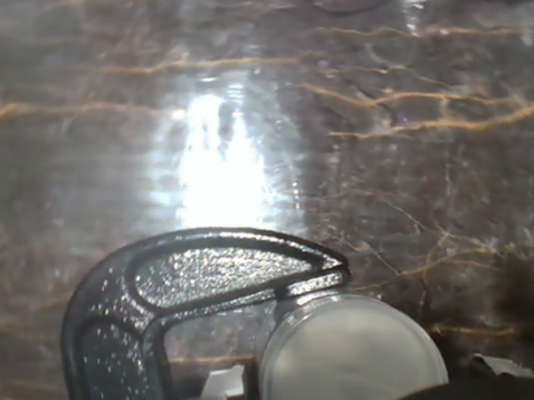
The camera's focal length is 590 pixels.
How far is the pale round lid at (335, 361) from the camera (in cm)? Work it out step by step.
Actual size ≈ 6.1 cm
Endpoints: (262, 392), (419, 326)
Size in pixels = √((419 - 262)² + (392 - 326)²) = 170 px
Depth = focal length × actual size / size in pixels = 590 × 6.1 / 170 = 21.2 cm
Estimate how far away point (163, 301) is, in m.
0.272
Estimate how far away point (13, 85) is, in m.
0.290
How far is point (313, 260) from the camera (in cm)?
26.9
